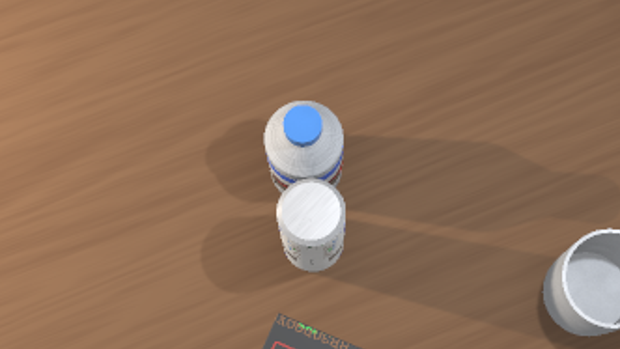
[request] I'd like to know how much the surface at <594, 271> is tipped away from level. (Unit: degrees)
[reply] 0 degrees
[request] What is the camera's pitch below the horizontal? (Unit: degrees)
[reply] 76 degrees
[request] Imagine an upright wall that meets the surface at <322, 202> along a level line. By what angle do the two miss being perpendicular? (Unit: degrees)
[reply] 0 degrees
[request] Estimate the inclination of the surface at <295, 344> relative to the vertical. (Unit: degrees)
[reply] 90 degrees
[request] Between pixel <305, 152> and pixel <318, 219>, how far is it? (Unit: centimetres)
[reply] 6.2 cm
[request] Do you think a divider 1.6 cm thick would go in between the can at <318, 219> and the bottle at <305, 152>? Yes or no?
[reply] no
